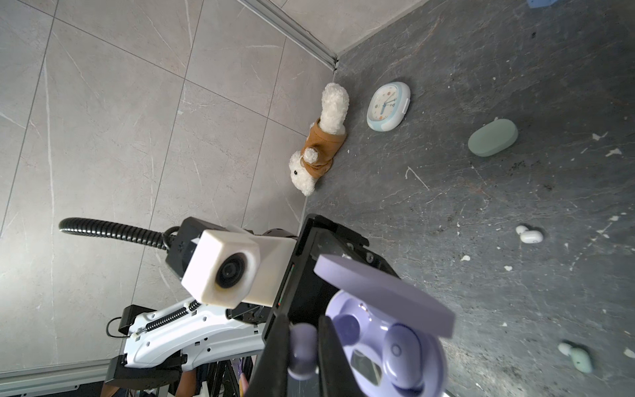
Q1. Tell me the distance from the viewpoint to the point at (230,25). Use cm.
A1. 65.8

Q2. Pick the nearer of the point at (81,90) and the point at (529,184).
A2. point at (529,184)

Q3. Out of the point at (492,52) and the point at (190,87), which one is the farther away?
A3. point at (190,87)

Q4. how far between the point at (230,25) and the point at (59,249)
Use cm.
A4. 70.2

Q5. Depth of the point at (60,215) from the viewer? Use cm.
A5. 50.9

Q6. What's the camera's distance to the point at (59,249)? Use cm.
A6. 51.5

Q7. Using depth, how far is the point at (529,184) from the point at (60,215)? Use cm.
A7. 90.1

